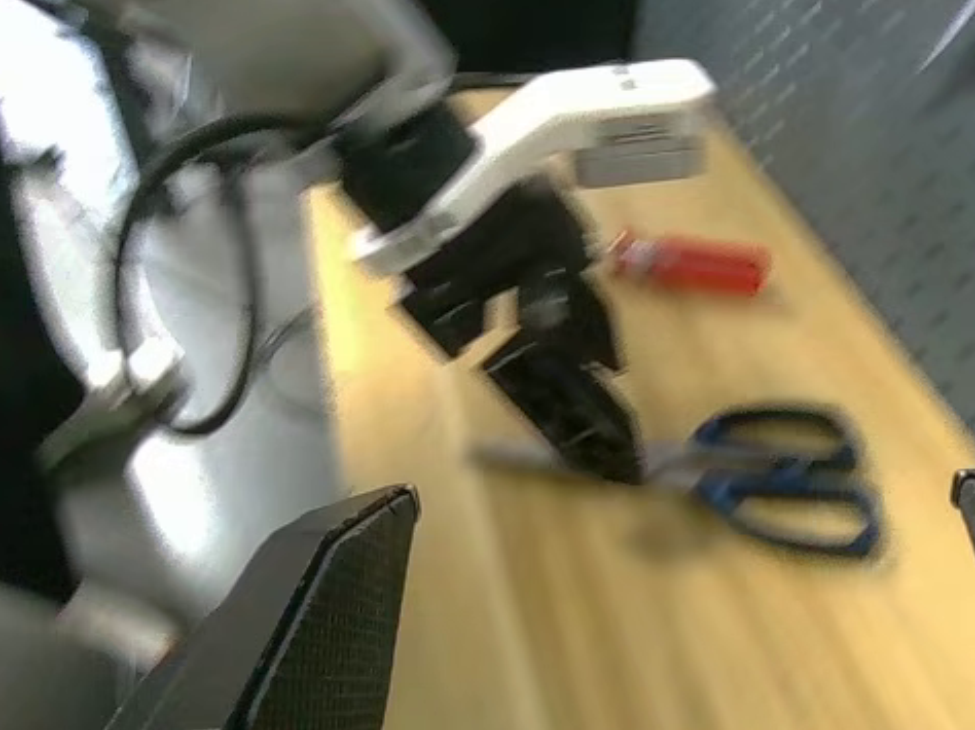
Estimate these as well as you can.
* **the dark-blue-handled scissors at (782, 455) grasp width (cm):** 9.5
